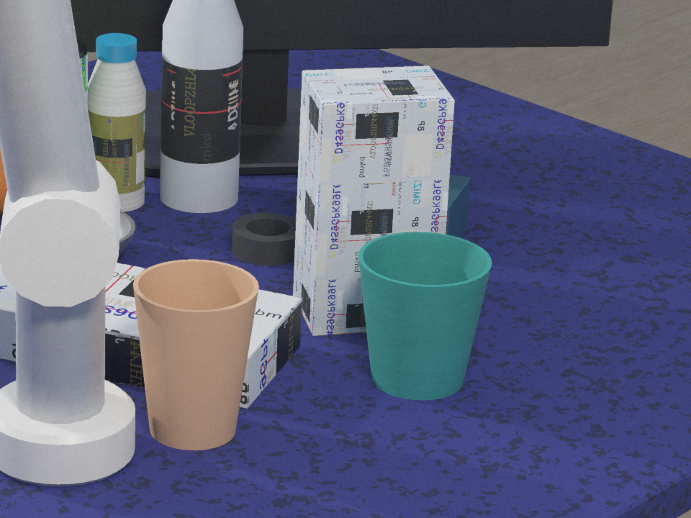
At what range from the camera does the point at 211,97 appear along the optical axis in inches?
74.96

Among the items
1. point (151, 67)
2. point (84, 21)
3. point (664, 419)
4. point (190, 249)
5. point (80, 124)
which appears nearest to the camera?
point (80, 124)

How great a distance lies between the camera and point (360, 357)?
1729 millimetres

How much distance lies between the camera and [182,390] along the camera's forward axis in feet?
5.176

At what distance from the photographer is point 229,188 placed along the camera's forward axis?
6.381 feet

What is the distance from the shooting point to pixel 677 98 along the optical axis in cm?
454.7

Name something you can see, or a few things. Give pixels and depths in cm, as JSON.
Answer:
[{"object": "cup", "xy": [194, 348], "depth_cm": 156.1}, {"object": "bottle", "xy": [119, 116], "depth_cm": 190.3}]

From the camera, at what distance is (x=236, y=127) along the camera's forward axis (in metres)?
1.931

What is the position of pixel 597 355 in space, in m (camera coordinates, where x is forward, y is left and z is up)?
(1.748, -0.171, -0.066)

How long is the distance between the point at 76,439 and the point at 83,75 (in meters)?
0.414

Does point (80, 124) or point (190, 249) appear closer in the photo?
point (80, 124)

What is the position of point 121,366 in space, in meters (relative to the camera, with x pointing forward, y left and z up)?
(1.673, 0.146, -0.070)

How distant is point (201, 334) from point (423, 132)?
24.5 centimetres

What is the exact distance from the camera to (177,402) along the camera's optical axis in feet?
5.194

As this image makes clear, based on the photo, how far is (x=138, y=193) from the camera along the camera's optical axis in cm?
193.9

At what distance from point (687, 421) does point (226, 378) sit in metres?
0.308

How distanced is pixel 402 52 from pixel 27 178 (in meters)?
3.250

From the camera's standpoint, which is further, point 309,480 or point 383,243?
point 383,243
